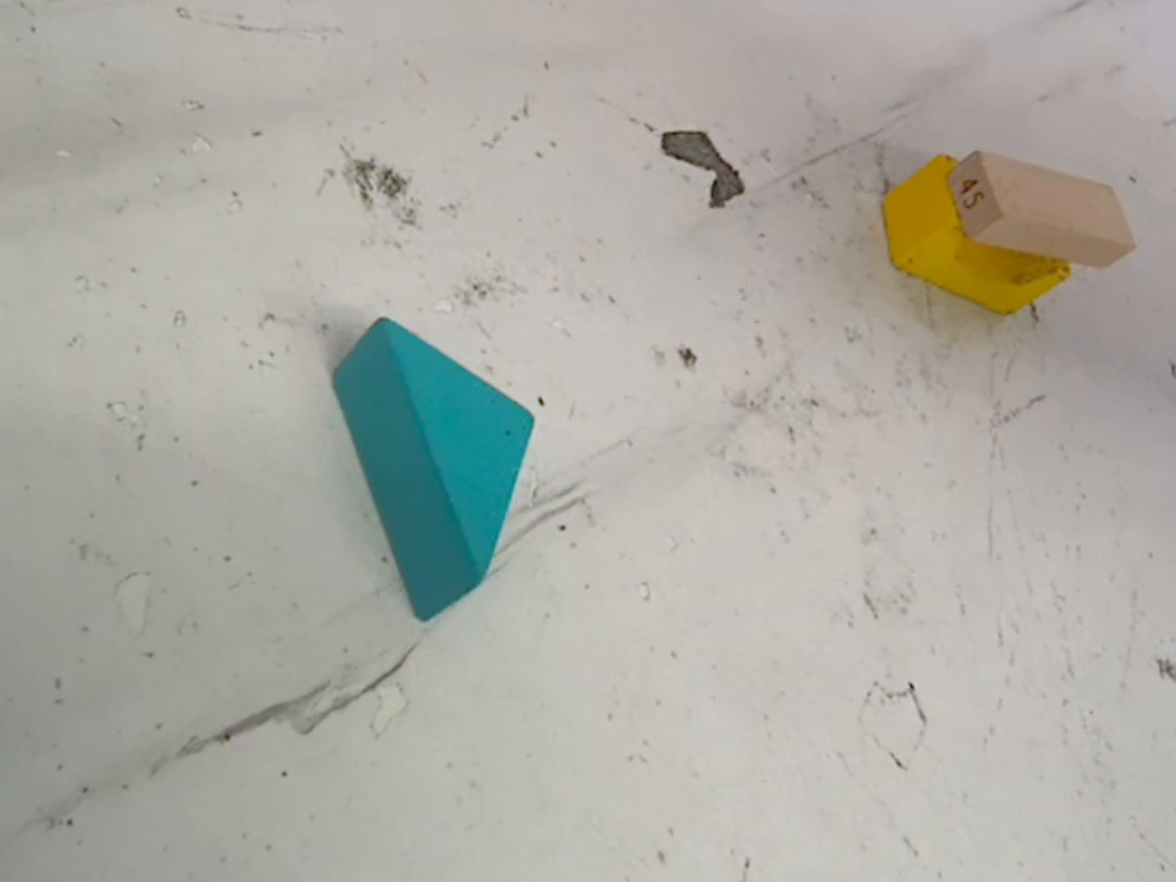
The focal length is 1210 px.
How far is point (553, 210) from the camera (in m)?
0.34
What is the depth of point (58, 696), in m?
0.22
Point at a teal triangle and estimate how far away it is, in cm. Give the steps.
Position in the image: (436, 463)
Opposite edges: (406, 329), (490, 565)
Size in pixels = sqrt((490 - 406)^2 + (565 - 329)^2) = 251 px
Physical size ≈ 5.1 cm
Depth = focal length * physical size / size in pixels = 1210 * 5.1 / 251 = 24.6 cm
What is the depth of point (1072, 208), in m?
0.41
